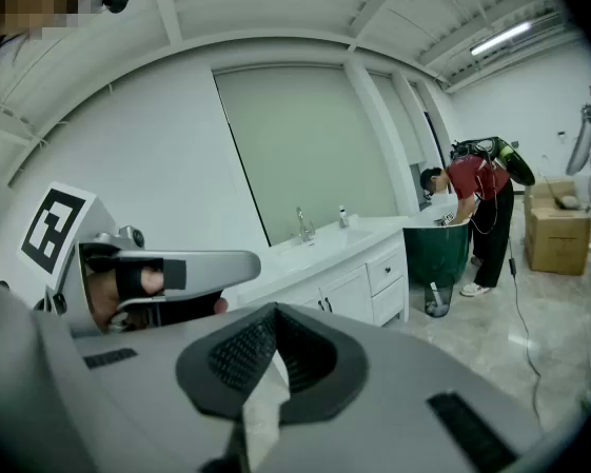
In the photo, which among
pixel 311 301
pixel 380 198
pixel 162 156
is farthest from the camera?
pixel 380 198

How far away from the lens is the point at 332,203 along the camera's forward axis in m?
1.414

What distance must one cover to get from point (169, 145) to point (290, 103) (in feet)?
3.680

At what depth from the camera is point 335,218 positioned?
4.705 ft

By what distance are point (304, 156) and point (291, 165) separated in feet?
0.539

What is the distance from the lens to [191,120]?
847mm

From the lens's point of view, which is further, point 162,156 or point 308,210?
point 308,210

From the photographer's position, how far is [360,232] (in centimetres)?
100.4

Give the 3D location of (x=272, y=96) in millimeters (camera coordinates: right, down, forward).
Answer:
(-194, -1302, 1165)

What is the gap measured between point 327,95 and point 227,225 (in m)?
1.678

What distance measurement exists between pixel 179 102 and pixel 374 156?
6.292 ft

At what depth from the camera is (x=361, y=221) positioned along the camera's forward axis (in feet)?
3.831

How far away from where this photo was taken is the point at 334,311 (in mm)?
776

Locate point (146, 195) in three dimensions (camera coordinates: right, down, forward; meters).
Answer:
(-1.014, -0.275, 0.808)

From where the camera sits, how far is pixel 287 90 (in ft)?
3.939

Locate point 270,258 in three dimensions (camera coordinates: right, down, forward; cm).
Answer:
(-16.5, 14.6, 102.7)

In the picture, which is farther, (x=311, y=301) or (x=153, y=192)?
(x=153, y=192)

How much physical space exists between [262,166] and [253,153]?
0.463ft

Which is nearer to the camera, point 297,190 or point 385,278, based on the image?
point 385,278

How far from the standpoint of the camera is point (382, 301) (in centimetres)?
88.7

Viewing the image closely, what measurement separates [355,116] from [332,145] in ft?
1.858

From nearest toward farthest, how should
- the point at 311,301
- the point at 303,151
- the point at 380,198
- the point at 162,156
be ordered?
1. the point at 311,301
2. the point at 162,156
3. the point at 303,151
4. the point at 380,198

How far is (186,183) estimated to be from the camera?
35.23 inches
